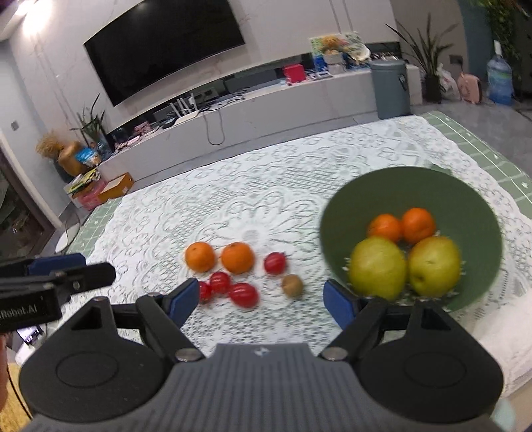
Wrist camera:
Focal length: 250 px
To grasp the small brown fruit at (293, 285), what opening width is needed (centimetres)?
2.6 centimeters
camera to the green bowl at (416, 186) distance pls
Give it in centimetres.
26.6 centimeters
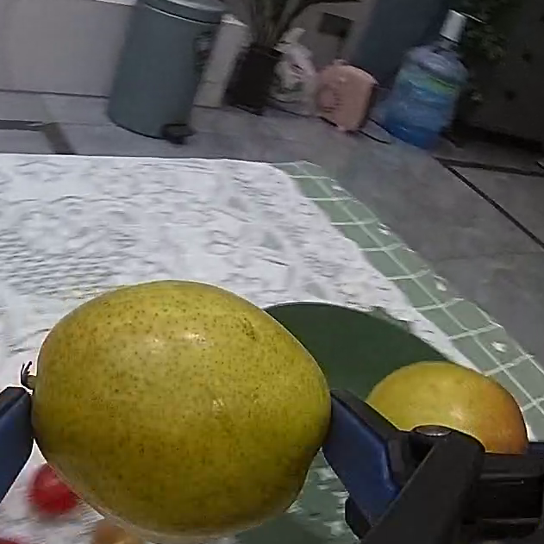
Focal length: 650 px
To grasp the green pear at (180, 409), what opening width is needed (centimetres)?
6.3 centimeters
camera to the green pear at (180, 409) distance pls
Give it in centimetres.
11.9 centimeters
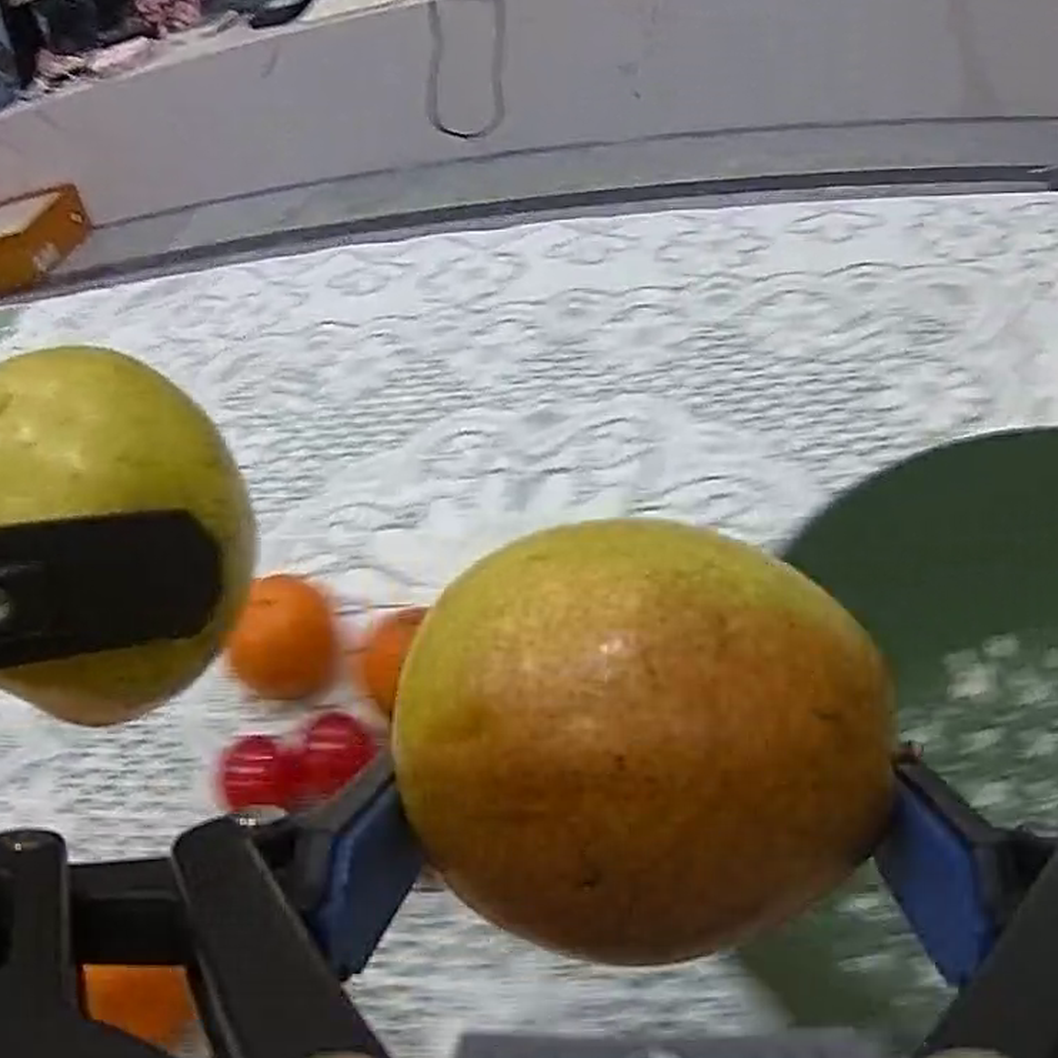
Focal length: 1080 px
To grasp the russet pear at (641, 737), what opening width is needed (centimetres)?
6.1 centimeters
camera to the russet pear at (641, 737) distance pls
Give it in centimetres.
11.1 centimeters
